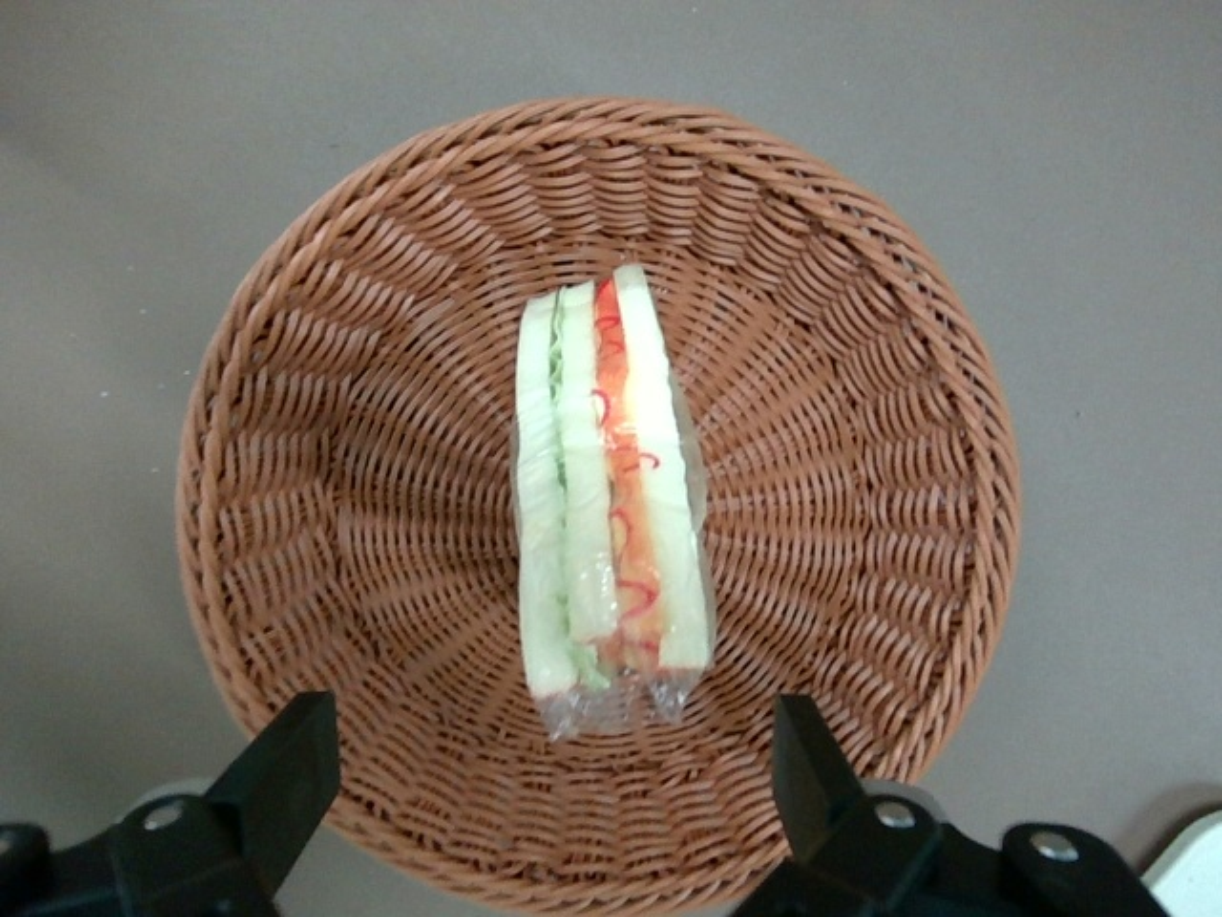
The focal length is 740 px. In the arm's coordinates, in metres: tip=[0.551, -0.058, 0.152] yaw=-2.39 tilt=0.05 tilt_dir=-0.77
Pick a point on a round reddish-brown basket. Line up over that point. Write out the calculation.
Round reddish-brown basket: pixel (350, 549)
Going straight down, the gripper lands at: (566, 672)
Gap right in the image ~ -0.096 m
Gap up in the image ~ 0.005 m
Image right, in the arm's axes = (cos(yaw), sin(yaw)) = (cos(-2.39), sin(-2.39)) = (-0.731, -0.683)
Image up, in the arm's axes = (-sin(yaw), cos(yaw)) = (0.683, -0.731)
Move = gap right * image right + gap up * image up = -0.096 * (-0.731, -0.683) + 0.005 * (0.683, -0.731) = (0.074, 0.062) m
Target = tip + move = (0.551, -0.058) + (0.074, 0.062) = (0.625, 0.004) m
Length of the move = sqrt(0.074**2 + 0.062**2) = 0.097 m
Lined up already (within 0.02 m)? 0.097 >= 0.02, so no
